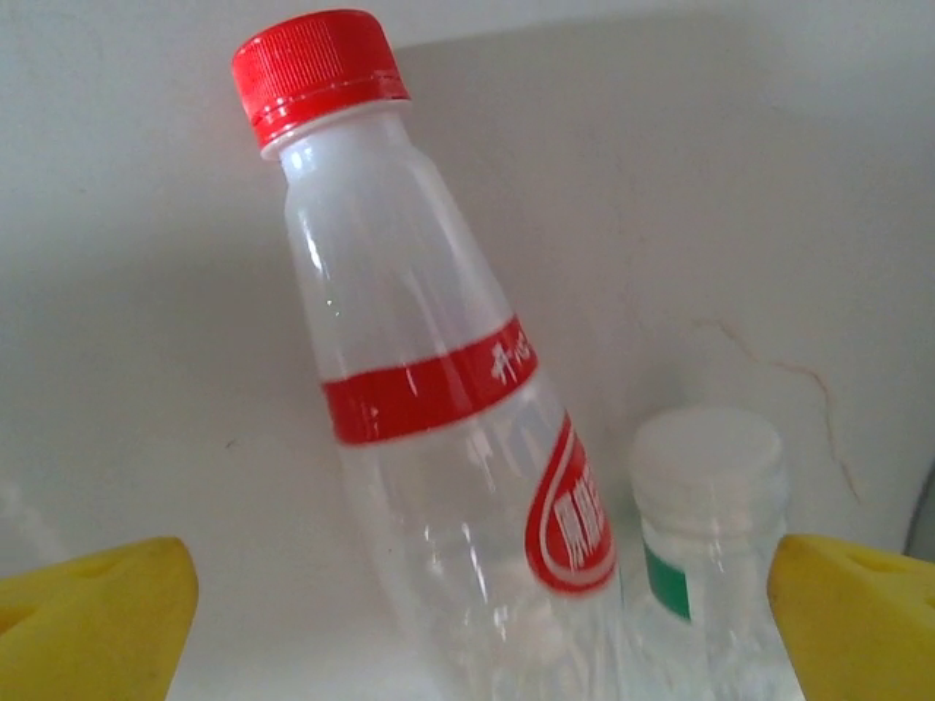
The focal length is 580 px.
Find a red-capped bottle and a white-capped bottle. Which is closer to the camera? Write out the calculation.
Red-capped bottle: pixel (439, 409), depth ≈ 10.3 cm
White-capped bottle: pixel (706, 511), depth ≈ 14.6 cm
Compare the depths: 10.3 < 14.6
Closer: red-capped bottle
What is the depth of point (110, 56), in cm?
10.9
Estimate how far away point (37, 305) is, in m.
0.115
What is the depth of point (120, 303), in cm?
12.0
